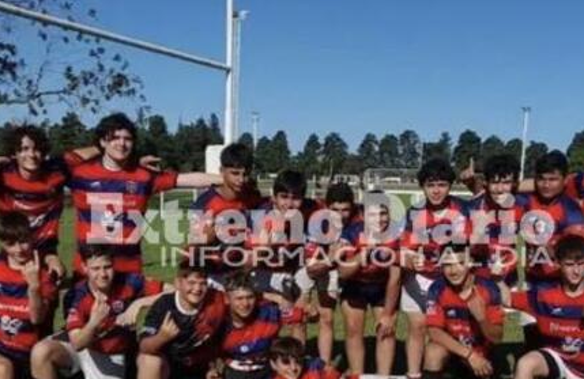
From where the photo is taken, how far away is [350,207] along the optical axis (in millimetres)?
5692

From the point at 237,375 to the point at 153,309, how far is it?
0.75 m

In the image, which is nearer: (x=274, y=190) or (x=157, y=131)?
(x=274, y=190)

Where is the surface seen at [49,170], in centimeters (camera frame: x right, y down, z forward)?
(-186, -14, 538)

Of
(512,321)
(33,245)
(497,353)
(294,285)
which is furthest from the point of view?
(512,321)

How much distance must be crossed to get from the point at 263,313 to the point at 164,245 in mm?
11447

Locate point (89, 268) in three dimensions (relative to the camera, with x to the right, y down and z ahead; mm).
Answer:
(-1355, 532, 4637)

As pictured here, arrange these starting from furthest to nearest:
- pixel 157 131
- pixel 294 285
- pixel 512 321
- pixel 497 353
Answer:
1. pixel 157 131
2. pixel 512 321
3. pixel 497 353
4. pixel 294 285

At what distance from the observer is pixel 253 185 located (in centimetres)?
568

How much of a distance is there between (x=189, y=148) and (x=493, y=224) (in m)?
70.4

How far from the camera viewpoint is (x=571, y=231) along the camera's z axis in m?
5.07

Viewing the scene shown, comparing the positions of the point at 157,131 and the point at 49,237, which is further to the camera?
the point at 157,131

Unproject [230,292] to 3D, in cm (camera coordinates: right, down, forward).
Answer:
(-43, 72, 478)

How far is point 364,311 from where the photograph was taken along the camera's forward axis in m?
5.66

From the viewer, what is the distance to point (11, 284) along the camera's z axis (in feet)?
15.0

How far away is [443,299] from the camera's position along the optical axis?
4.97m

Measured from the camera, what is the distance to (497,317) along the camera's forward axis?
469 centimetres

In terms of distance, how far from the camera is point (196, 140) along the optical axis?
80.4 meters

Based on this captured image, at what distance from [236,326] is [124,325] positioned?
803 millimetres

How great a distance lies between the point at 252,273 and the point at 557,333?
2302mm

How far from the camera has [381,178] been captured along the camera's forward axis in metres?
60.1

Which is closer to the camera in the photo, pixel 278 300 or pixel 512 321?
pixel 278 300

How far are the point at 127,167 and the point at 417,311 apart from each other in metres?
2.59
